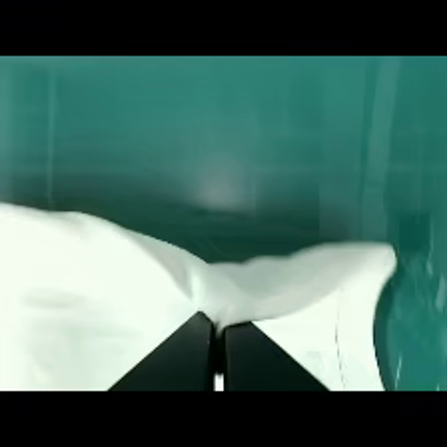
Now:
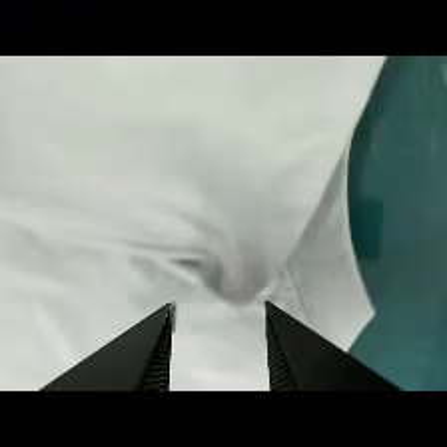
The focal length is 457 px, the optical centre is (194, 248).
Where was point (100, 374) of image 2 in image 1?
on the gripper
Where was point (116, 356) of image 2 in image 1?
on the gripper
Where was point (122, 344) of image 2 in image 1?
on the gripper
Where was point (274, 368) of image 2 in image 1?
on the gripper
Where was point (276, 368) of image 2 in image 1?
on the gripper
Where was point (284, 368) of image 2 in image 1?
on the gripper
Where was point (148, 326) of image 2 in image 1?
on the gripper
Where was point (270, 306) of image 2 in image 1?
on the gripper
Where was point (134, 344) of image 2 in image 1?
on the gripper
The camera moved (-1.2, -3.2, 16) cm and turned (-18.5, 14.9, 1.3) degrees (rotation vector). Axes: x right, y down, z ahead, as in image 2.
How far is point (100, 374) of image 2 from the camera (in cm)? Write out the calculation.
Match in image 1: it moves with the camera, so can't triangulate
Estimated depth ≈ 11.2 cm
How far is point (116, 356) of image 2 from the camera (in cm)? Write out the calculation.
Match in image 1: it moves with the camera, so can't triangulate
Estimated depth ≈ 12.2 cm
